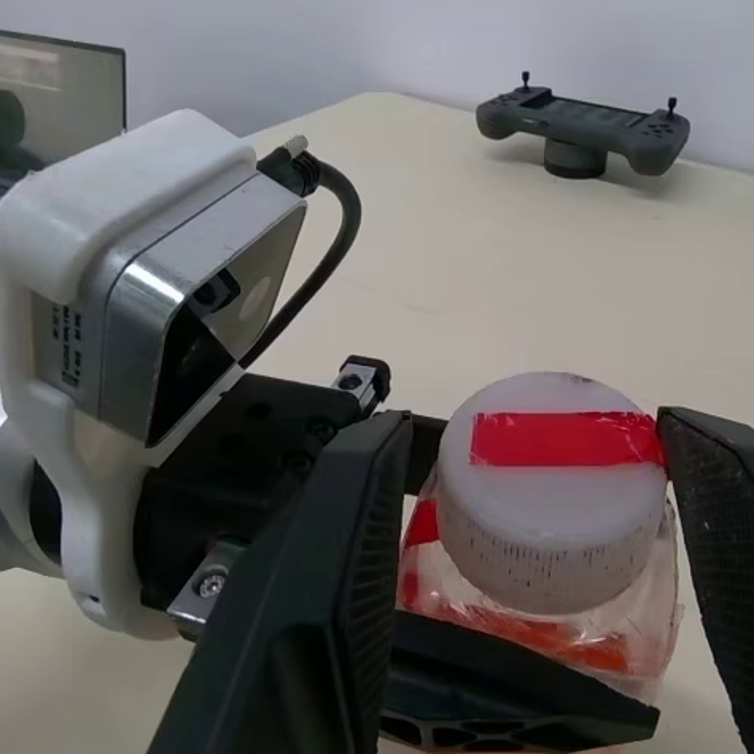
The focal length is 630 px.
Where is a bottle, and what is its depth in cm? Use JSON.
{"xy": [538, 543], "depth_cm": 8.9}
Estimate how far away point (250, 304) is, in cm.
12.4
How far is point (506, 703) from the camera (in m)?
0.104
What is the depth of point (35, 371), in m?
0.106
